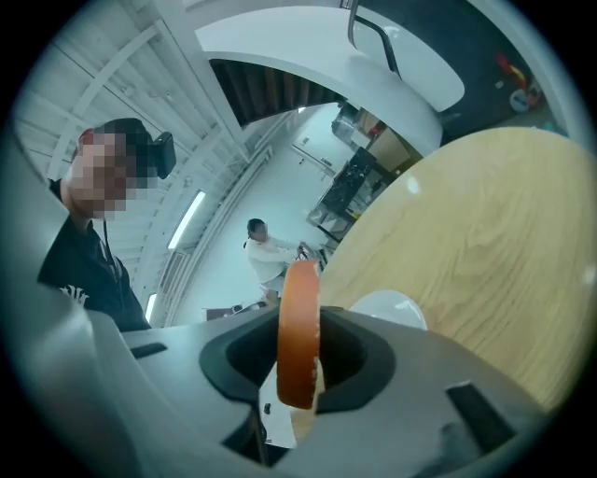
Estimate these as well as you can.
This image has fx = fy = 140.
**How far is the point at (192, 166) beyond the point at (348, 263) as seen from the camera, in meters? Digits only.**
1.4

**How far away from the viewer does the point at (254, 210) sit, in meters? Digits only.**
3.4

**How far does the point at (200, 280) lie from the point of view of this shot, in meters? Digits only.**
3.3

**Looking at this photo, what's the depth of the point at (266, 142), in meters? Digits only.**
2.8

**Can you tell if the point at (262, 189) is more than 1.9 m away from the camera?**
Yes

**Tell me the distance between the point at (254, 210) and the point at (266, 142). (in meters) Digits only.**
1.6

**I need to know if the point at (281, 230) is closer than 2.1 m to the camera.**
No

